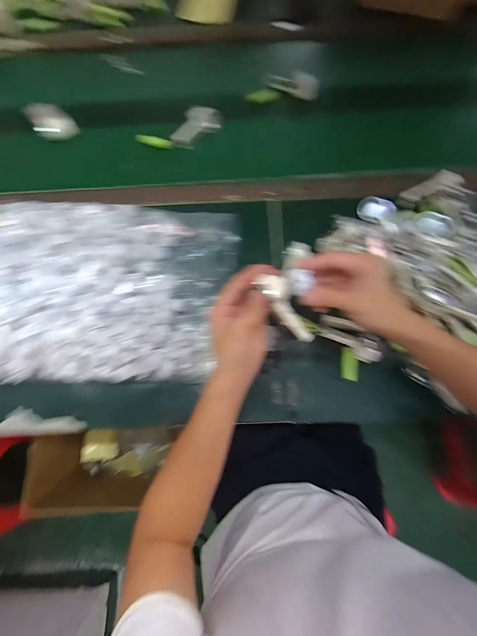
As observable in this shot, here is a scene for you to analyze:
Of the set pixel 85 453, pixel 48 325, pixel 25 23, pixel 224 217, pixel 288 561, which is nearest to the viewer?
pixel 288 561

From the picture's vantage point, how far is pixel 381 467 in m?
0.777

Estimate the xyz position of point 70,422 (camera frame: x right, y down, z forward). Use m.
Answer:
(-0.268, 0.167, 0.415)

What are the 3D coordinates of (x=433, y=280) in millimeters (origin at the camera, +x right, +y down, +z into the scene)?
(304, -59, 405)

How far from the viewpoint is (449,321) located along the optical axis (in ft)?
1.266

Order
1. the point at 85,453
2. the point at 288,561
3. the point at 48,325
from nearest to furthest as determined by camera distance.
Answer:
the point at 288,561 < the point at 48,325 < the point at 85,453

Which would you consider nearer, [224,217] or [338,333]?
[338,333]

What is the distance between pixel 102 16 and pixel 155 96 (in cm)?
20.0

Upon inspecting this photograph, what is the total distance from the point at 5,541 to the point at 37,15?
167.0 cm

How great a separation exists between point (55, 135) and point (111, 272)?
14.60 inches

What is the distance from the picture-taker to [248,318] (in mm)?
312

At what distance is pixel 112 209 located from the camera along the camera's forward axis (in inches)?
16.46

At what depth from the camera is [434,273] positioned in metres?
0.406

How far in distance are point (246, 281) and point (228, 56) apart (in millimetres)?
636

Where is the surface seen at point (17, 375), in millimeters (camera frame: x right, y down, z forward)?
(-326, 85, 383)

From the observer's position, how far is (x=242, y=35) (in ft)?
1.955

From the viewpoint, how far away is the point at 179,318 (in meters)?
0.430

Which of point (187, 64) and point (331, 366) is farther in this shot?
point (187, 64)

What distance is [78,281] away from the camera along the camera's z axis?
0.384 m

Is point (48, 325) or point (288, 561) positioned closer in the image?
point (288, 561)

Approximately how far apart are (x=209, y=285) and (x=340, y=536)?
0.410 meters

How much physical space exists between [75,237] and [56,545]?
128.4 centimetres

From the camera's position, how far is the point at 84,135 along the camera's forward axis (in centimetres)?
61.2
